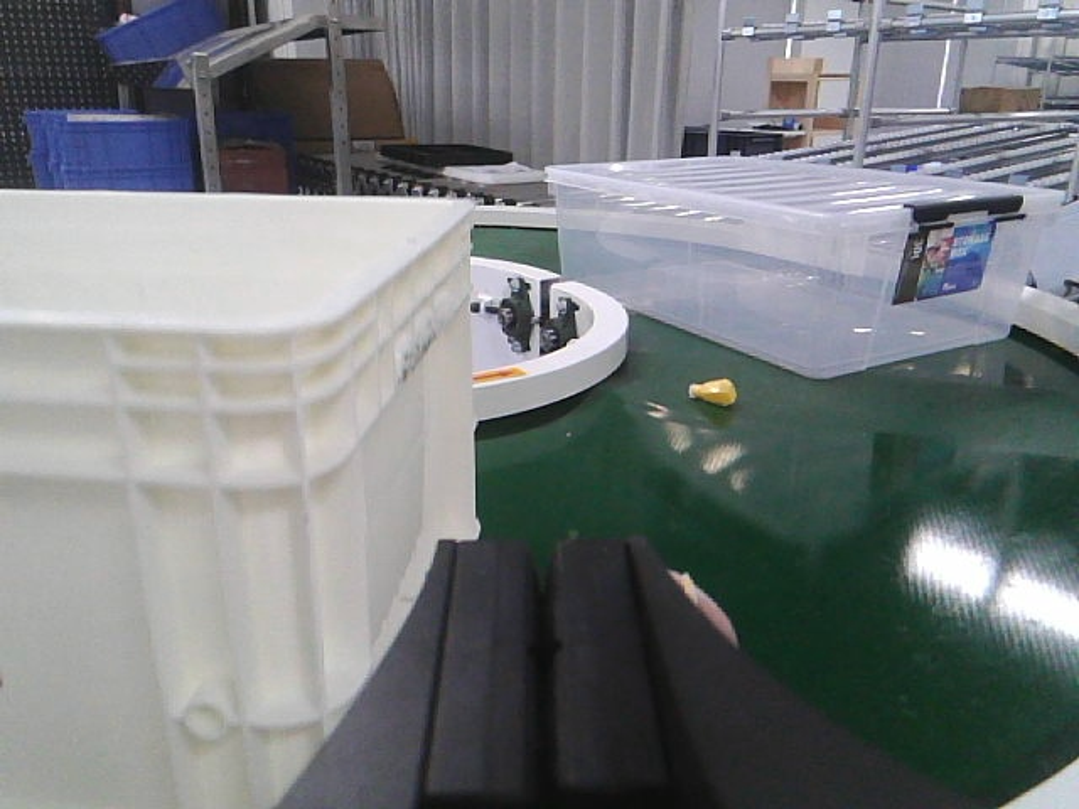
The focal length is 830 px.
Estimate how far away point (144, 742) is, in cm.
30.4
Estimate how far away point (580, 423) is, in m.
0.76
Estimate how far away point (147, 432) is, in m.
0.26
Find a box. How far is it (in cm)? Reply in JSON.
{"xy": [811, 268], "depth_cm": 84.1}
